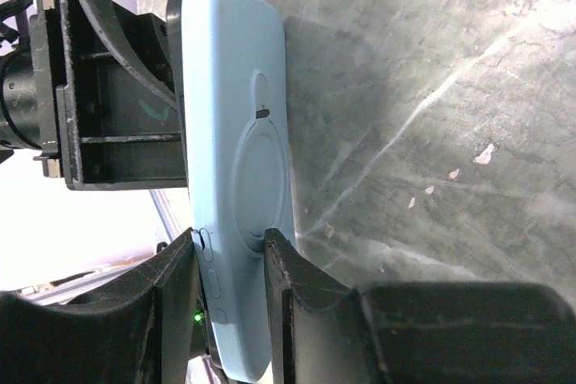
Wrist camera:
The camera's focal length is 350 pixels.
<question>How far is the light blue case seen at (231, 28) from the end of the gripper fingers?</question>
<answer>0.080 meters</answer>
